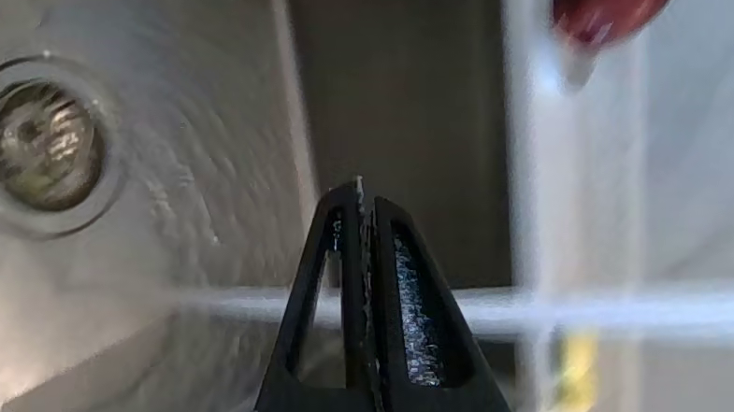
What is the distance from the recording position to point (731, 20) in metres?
0.482

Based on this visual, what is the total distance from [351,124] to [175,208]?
0.173 meters

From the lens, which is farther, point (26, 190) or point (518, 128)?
point (518, 128)

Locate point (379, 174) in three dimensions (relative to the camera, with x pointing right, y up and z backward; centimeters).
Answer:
(0.9, 2.7, -54.0)

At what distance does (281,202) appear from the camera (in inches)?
21.75

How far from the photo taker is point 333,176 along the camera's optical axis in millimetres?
566

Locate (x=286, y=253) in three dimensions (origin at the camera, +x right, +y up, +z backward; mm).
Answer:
(-77, -45, -564)

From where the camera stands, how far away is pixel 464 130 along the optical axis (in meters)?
0.489

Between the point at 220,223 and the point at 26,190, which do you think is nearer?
the point at 26,190

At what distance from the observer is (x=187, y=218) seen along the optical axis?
1.529ft

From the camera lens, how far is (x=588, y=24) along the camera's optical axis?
447mm

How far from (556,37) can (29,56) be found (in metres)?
0.363

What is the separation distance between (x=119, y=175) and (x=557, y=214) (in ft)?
1.142

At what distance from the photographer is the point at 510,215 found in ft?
1.609

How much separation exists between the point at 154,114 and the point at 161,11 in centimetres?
7.4

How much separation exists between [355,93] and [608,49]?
20.7cm

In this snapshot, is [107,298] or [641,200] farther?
[641,200]

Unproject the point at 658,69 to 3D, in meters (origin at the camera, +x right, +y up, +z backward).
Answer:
(0.230, 0.108, -0.515)

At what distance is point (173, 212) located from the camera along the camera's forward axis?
17.87 inches

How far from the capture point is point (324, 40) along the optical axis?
0.526 m

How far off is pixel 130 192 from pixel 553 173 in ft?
1.075
